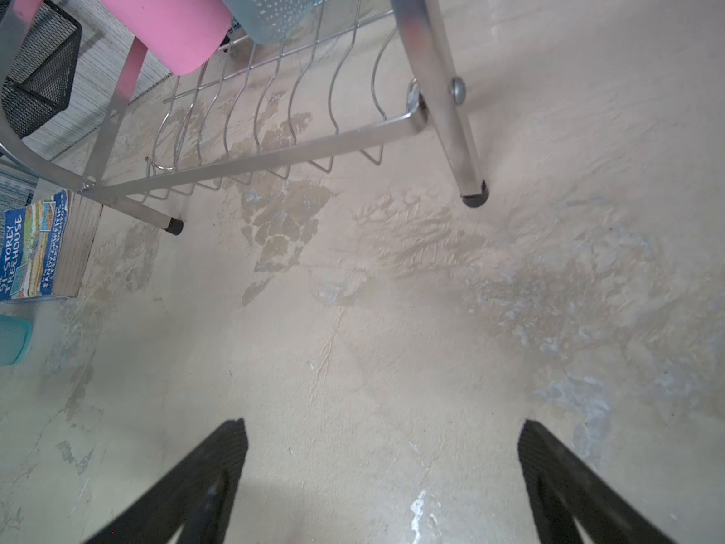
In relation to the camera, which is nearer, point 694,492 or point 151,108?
point 694,492

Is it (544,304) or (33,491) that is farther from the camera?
(33,491)

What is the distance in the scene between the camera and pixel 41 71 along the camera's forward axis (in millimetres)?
446

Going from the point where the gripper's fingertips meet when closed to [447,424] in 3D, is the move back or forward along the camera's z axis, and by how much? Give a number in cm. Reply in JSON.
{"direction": "forward", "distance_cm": 7.2}

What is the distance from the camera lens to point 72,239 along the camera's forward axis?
416 millimetres

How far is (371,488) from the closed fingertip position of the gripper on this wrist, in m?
0.108

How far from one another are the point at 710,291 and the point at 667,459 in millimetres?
71

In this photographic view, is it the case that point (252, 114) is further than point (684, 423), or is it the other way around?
point (252, 114)

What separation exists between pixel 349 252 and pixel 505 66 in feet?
0.528

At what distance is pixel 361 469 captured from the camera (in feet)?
0.604

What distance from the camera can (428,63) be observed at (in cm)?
10.7

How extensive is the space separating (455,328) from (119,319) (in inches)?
14.38

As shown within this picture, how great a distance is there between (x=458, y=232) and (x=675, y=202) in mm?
106

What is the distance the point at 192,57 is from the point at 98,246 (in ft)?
0.924

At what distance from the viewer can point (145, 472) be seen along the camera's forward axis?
27.3 cm

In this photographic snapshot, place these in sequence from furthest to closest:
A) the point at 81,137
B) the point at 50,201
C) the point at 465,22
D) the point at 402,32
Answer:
1. the point at 81,137
2. the point at 50,201
3. the point at 465,22
4. the point at 402,32

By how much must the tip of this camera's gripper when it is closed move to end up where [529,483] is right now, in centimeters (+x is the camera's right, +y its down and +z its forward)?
(4.4, 0.9, -0.7)

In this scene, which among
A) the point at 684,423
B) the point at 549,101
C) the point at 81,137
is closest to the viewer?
the point at 684,423

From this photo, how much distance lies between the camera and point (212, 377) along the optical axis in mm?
263

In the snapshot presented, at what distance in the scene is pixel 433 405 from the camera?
173 mm

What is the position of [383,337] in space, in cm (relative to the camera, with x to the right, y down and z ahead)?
(1.4, 4.0, 19.7)

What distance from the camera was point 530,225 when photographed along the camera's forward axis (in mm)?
170

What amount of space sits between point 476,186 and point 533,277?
5.7cm

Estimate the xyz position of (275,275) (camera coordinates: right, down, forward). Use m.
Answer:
(-0.071, 0.003, 0.257)

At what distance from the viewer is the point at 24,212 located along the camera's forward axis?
48.6 cm

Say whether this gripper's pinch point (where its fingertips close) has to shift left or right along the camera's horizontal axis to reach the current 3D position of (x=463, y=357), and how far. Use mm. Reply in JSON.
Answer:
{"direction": "right", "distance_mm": 53}

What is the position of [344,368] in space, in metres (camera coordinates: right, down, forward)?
(-0.011, 0.060, 0.206)
